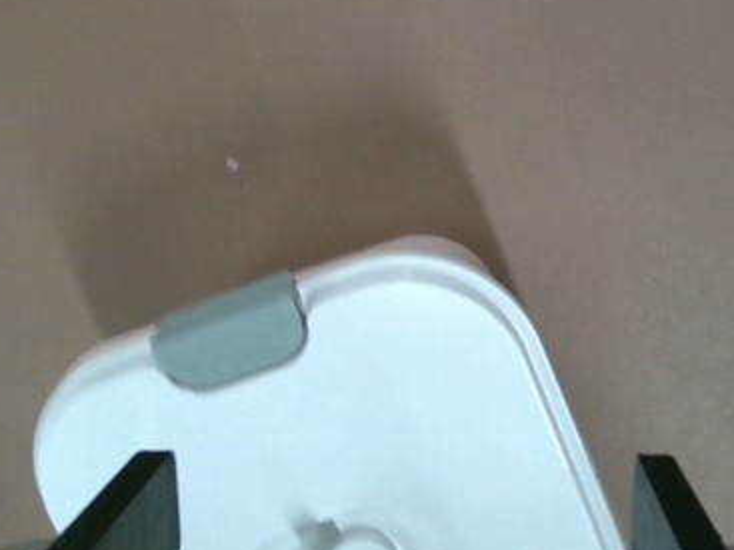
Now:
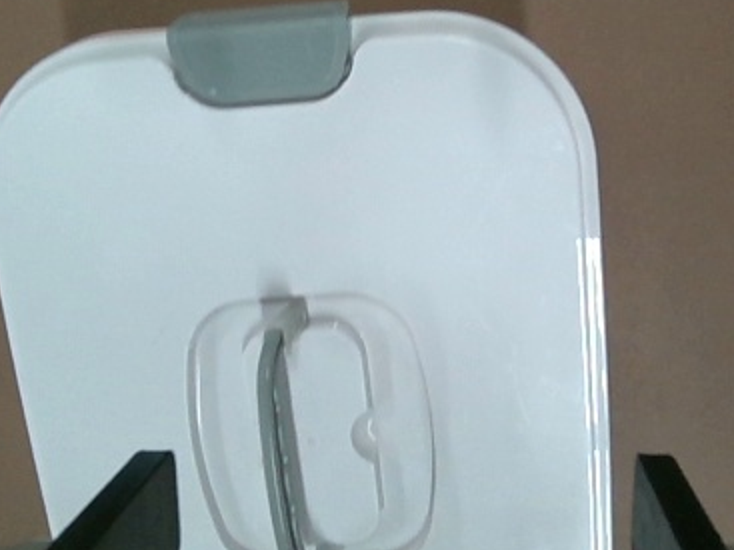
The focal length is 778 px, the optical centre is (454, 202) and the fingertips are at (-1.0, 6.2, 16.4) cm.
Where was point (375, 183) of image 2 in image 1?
[358, 415]
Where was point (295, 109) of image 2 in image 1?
[273, 375]
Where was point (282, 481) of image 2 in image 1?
out of view
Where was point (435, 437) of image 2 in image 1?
out of view
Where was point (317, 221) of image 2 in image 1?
[320, 457]
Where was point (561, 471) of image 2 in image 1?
out of view
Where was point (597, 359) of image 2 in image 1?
[593, 496]
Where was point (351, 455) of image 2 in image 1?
out of view
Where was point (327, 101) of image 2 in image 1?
[297, 362]
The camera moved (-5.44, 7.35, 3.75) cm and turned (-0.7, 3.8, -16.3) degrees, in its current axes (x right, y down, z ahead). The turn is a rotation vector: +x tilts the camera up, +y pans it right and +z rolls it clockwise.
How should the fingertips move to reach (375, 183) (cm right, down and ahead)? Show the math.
In image 1: (358, 415)
Lens distortion: small
With the camera's turn undone = (358, 415) rotated by (0.7, -3.8, 16.3) degrees = (251, 364)
Disparity in y = 364 - 183 = 181 px
Pixels from centre = 364 - 202 = 162 px
Depth = (focal length * move down - pixels from centre * move ahead) / disparity = (778 * 7.35 - 162 * 3.75) / 181 = (5718.3 - 607.5) / 181 = 5110.8 / 181 = 28.2 cm
Right of the camera = (x - centre x) * depth / focal length = (375 - 454) * 28.2 / 778 = -2.9 cm
Down from the camera = (y - centre y) * depth / focal length = (183 - 202) * 28.2 / 778 = -0.7 cm
From the fingertips = (right, down, depth) - fingertips = (-2.9, -0.7, 28.2) - (-1.0, 6.2, 16.4) = (-1.9, -6.9, 11.8) cm
If I closed now, would that point be between the fingertips? no
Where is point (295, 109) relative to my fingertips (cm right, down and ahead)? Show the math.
In image 1: (273, 375)
Lens distortion: small
With the camera's turn undone = (273, 375) rotated by (0.7, -3.8, 16.3) degrees = (178, 302)
Disparity in y = 302 - 109 = 193 px
Pixels from centre = 302 - 202 = 100 px
Depth = (focal length * move down - pixels from centre * move ahead) / disparity = (778 * 7.35 - 100 * 3.75) / 193 = (5718.3 - 375) / 193 = 5343.3 / 193 = 27.7 cm
Right of the camera = (x - centre x) * depth / focal length = (295 - 454) * 27.7 / 778 = -5.7 cm
Down from the camera = (y - centre y) * depth / focal length = (109 - 202) * 27.7 / 778 = -3.3 cm
From the fingertips = (right, down, depth) - fingertips = (-5.7, -3.3, 27.7) - (-1.0, 6.2, 16.4) = (-4.7, -9.5, 11.3) cm
If I closed now, would that point be between the fingertips? no
